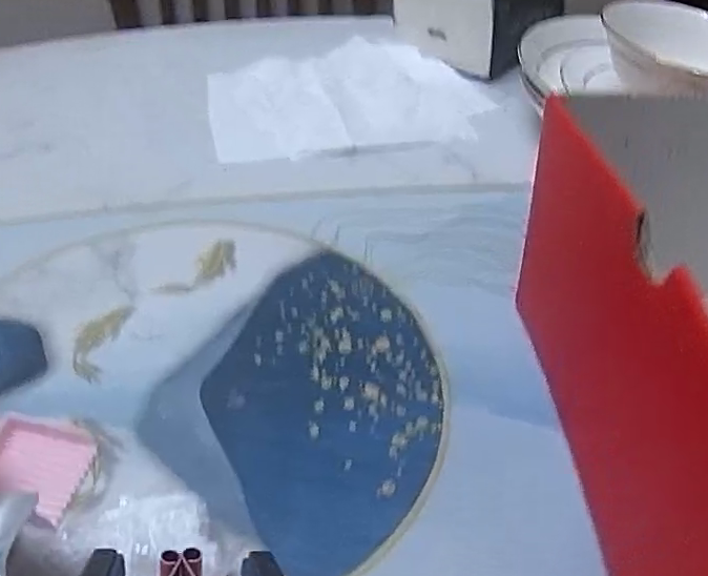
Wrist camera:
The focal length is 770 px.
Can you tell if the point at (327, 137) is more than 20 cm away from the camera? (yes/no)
Yes

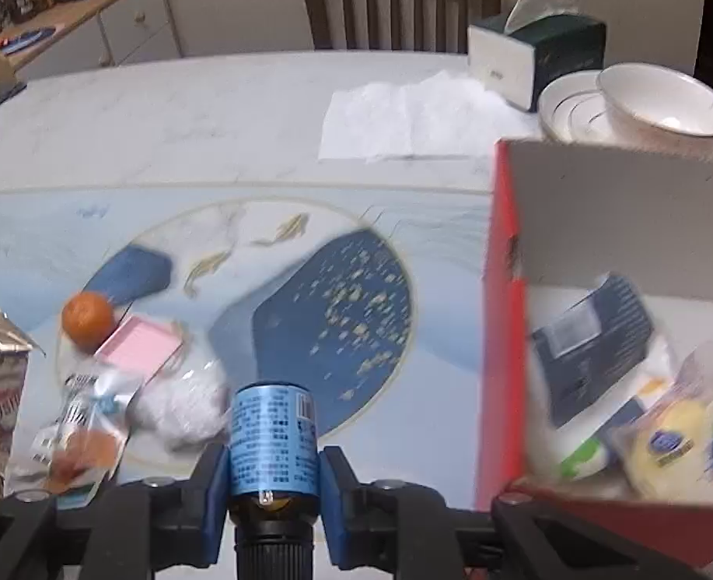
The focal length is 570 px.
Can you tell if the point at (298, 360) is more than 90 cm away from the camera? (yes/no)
No

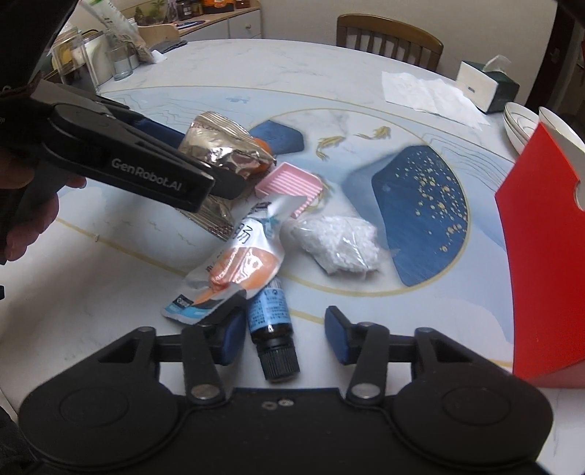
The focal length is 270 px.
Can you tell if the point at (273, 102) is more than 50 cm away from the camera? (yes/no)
No

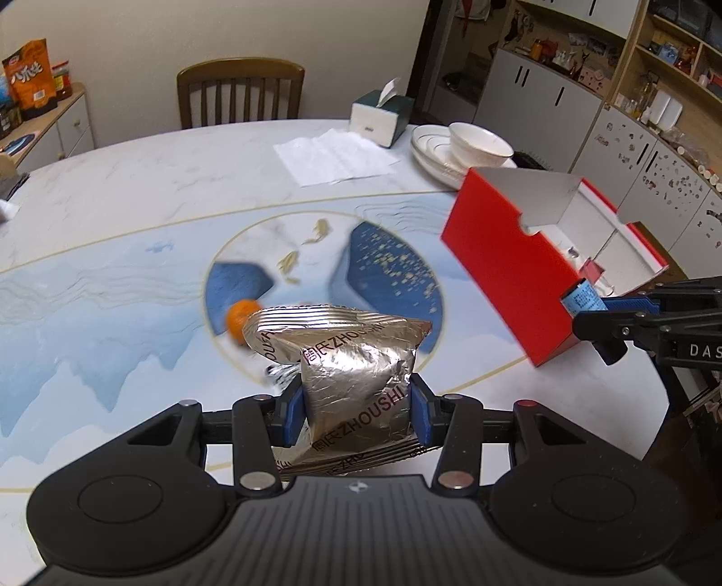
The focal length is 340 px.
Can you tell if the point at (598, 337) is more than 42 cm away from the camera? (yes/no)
No

